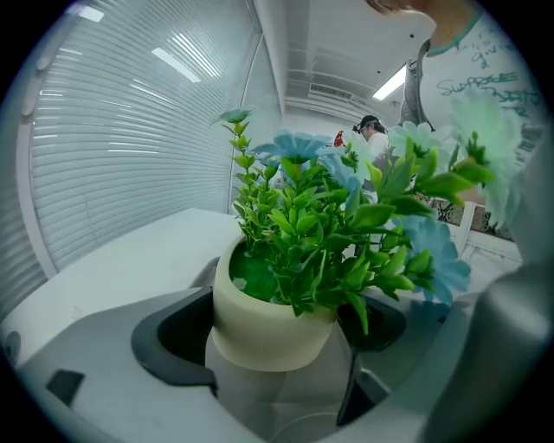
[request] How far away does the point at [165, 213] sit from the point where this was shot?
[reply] Around 19.1 inches.
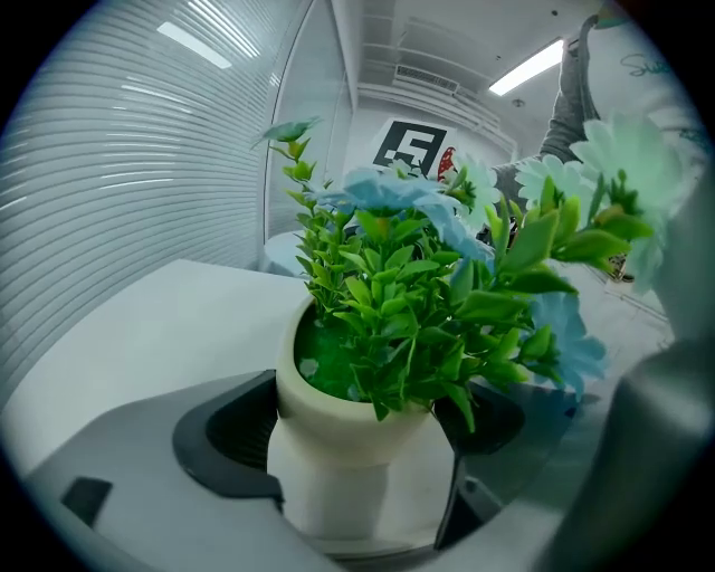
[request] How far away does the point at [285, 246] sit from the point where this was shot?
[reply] Around 24.6 inches.
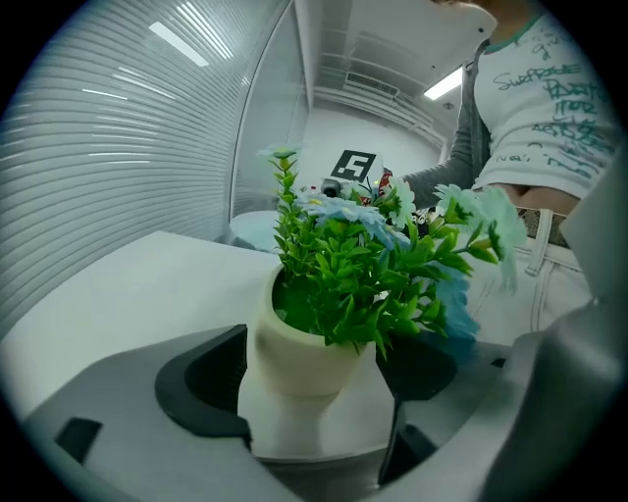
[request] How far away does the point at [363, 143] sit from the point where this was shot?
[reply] Around 98.1 inches.
